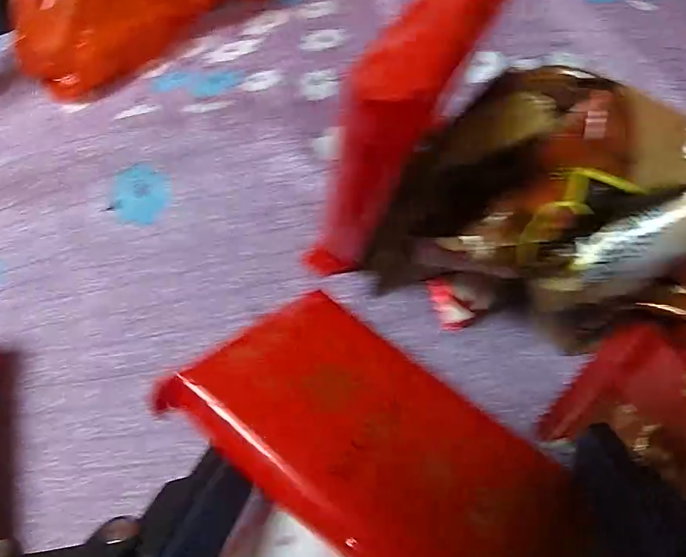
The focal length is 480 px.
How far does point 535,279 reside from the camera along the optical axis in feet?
0.356

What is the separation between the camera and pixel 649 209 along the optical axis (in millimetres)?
89

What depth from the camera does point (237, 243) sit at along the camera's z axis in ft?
0.538

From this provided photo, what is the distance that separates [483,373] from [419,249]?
4.4cm

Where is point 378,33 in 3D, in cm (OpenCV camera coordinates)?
(1.5, -12.6, 22.3)

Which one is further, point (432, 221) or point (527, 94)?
point (432, 221)

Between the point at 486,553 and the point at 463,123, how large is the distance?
0.094 metres

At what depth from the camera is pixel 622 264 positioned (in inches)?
3.80

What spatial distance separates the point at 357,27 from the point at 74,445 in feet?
0.736

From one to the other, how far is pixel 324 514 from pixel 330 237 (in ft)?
0.258

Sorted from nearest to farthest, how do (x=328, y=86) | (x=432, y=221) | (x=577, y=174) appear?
(x=577, y=174) < (x=432, y=221) < (x=328, y=86)

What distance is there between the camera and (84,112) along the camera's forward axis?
0.693 feet

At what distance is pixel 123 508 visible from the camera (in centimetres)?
12.0

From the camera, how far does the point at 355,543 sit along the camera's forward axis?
8.2 centimetres

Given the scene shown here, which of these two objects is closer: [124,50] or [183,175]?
[183,175]

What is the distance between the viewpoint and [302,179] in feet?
0.579

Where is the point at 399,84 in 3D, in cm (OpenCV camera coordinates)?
(0.9, -3.5, 8.0)

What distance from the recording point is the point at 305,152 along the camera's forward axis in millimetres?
183

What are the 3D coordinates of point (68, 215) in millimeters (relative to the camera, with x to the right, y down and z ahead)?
(-116, -27, 176)

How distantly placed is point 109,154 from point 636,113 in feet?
0.653

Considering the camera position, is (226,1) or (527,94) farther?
(226,1)

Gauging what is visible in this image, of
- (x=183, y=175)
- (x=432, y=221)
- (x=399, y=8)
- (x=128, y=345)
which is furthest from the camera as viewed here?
(x=399, y=8)

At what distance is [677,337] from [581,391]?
33 mm
